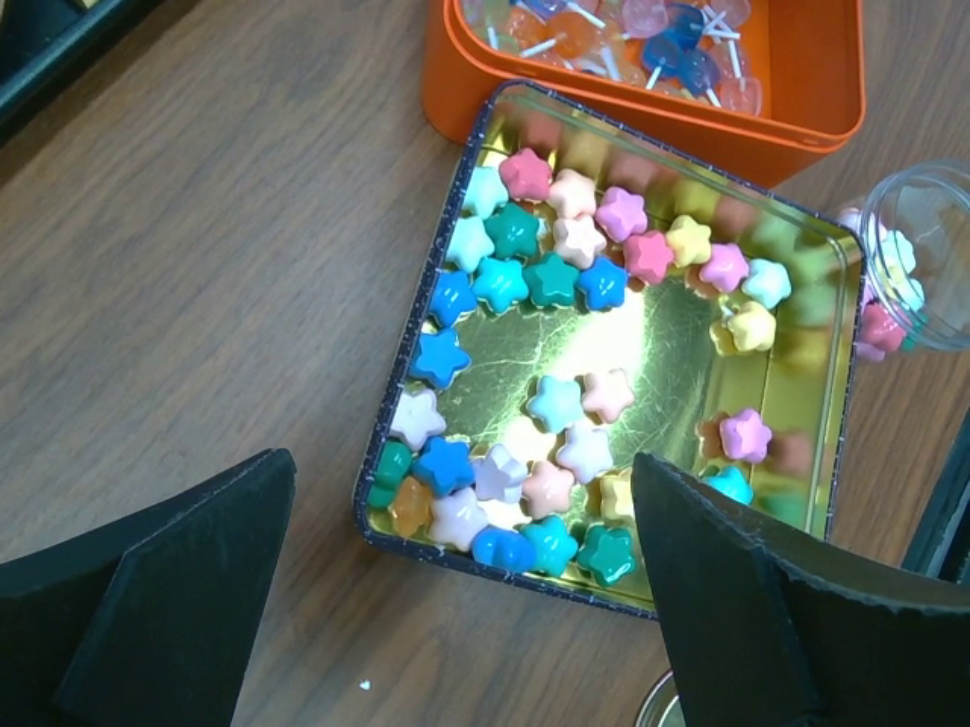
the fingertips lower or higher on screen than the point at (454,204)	lower
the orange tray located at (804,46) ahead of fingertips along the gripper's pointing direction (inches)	9.0
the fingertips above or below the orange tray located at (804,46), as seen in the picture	below
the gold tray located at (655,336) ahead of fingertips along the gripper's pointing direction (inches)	4.2
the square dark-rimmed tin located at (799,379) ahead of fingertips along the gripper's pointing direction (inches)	3.4
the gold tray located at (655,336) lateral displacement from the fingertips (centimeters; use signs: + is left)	-8.1
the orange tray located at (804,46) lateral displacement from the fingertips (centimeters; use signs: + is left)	-16.3
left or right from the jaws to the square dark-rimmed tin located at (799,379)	right
